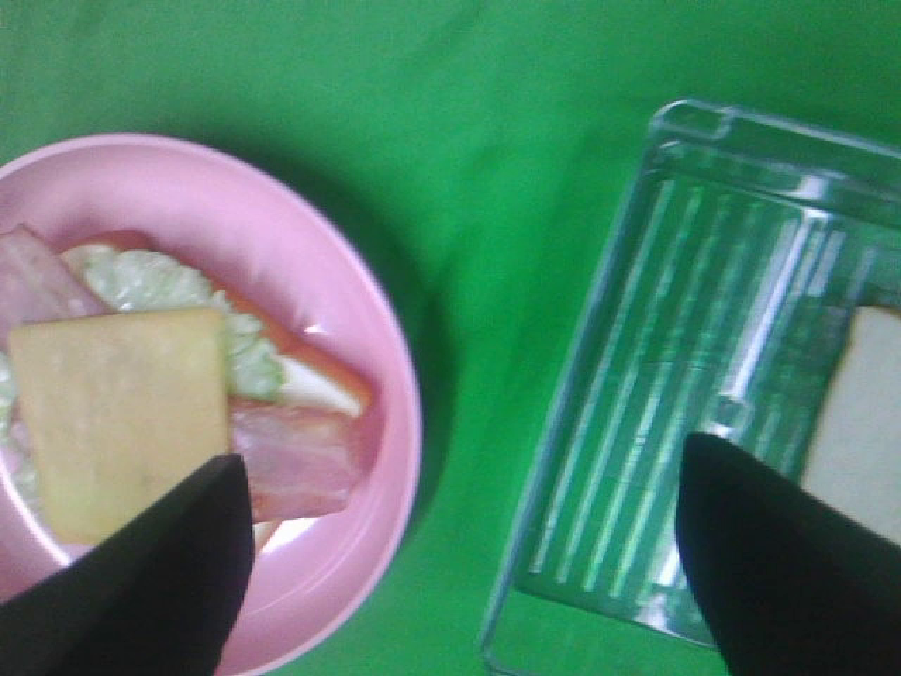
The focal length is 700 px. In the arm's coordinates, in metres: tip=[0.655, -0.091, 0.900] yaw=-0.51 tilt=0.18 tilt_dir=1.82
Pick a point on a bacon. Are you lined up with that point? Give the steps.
Bacon: at (38, 289)
Spot straight below the gripper: (492, 299)
Gap right in the picture ≈ -0.164 m
Gap up in the picture ≈ 0.006 m
Picture right, in the arm's axes = (cos(yaw), sin(yaw)) = (cos(-0.51), sin(-0.51)) = (0.873, -0.488)
Picture up, in the arm's axes = (-sin(yaw), cos(yaw)) = (0.488, 0.873)
Move = gap right × picture right + gap up × picture up = -0.164 × (0.873, -0.488) + 0.006 × (0.488, 0.873) = (-0.140, 0.085) m
New position = tip + move = (0.655, -0.091) + (-0.140, 0.085) = (0.515, -0.006) m
Length of the move = √((-0.140)² + 0.085²) = 0.164 m
Lined up (within 0.02 m)? 0.164 ≥ 0.02, so no
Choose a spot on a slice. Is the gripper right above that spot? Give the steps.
Slice: at (123, 397)
Spot straight below the gripper: (492, 299)
Gap right in the picture ≈ -0.134 m
Gap up in the picture ≈ -0.034 m
Picture right, in the arm's axes = (cos(yaw), sin(yaw)) = (cos(-0.51), sin(-0.51)) = (0.873, -0.488)
Picture up, in the arm's axes = (-sin(yaw), cos(yaw)) = (0.488, 0.873)
Move = gap right × picture right + gap up × picture up = -0.134 × (0.873, -0.488) + (-0.034) × (0.488, 0.873) = (-0.134, 0.036) m
New position = tip + move = (0.655, -0.091) + (-0.134, 0.036) = (0.521, -0.055) m
Length of the move = √((-0.134)² + 0.036²) = 0.139 m
Lined up (within 0.02 m)? 0.139 ≥ 0.02, so no
